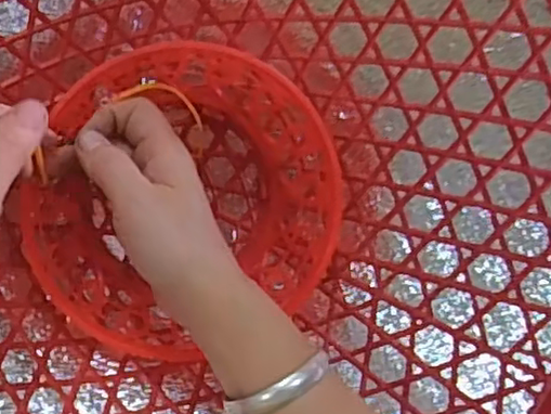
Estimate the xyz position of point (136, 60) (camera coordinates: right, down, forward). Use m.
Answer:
(-0.084, -0.089, 0.420)

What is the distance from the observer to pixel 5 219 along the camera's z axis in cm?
40.3

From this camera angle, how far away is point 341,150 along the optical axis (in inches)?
17.32

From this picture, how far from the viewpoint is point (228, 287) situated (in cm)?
34.4

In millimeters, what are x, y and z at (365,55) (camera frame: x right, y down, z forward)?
(49, -86, 415)

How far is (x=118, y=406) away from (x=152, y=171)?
149 mm

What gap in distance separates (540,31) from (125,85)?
22.7 centimetres

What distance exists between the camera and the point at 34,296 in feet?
1.351

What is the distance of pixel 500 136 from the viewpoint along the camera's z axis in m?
0.402

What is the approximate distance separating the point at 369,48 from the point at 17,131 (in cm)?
20.4

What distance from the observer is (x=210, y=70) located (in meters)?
0.435

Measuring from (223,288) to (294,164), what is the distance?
0.443 feet

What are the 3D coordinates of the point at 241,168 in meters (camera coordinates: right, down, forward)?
(-0.023, -0.026, 0.475)

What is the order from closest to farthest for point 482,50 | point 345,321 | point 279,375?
point 279,375
point 482,50
point 345,321

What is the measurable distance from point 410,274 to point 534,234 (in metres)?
0.069

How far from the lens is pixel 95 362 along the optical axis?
41.8cm

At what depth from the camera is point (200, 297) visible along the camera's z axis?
344mm

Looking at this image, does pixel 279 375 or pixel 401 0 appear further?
pixel 401 0

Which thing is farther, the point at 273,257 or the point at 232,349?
the point at 273,257

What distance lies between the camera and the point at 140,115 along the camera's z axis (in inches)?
14.87

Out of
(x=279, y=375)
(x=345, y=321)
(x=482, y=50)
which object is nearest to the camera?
(x=279, y=375)

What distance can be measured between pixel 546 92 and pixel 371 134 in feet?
0.306

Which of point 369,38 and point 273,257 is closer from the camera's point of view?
point 369,38
